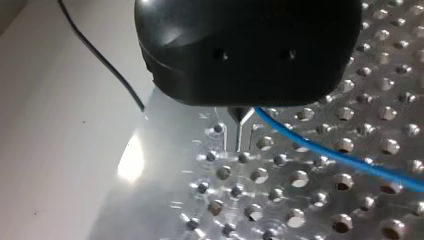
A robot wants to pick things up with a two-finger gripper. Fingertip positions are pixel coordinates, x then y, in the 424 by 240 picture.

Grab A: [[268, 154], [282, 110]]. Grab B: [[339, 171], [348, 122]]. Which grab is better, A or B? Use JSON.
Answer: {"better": "A", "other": "slips"}

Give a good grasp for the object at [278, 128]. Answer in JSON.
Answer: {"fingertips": [[243, 160], [320, 127]]}

